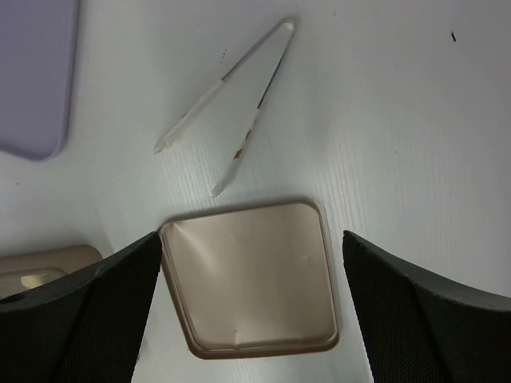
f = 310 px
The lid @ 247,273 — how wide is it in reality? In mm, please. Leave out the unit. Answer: 187
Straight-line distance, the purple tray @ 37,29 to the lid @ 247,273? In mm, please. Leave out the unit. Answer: 330
